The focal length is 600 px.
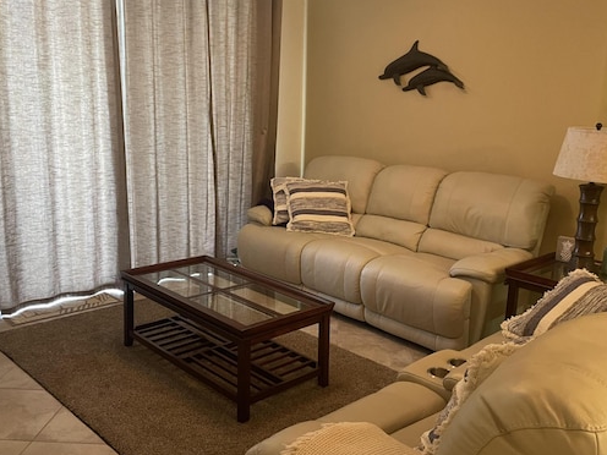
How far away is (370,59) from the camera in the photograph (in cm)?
465

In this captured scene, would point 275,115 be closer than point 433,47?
No

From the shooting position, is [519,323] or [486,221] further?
[486,221]

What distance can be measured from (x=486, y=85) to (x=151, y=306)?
2.66 meters

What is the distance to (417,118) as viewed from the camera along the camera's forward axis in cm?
438

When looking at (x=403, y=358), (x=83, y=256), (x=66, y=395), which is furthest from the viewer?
(x=83, y=256)

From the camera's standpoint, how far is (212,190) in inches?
185

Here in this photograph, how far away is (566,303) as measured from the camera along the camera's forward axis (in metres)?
2.09

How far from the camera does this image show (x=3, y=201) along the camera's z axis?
3.63m

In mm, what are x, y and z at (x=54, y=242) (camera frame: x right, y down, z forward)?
(-1612, 99, 3904)

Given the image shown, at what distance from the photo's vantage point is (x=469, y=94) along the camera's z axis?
13.3 feet

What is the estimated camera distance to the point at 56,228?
154 inches

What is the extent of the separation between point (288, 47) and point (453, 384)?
3.84m

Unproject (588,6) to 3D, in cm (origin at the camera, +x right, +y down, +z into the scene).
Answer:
(161, -125, 342)

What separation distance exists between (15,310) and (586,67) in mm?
3738

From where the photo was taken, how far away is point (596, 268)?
128 inches

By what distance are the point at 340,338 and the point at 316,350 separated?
25cm

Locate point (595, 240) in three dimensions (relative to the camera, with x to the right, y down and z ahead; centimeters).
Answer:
(172, 8, 354)

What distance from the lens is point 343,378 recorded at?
3.07 metres

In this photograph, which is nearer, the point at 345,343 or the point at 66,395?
the point at 66,395

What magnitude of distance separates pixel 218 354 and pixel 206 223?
5.66ft

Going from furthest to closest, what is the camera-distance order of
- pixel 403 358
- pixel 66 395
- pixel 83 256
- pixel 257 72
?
pixel 257 72 > pixel 83 256 > pixel 403 358 > pixel 66 395

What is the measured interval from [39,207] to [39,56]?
92 centimetres
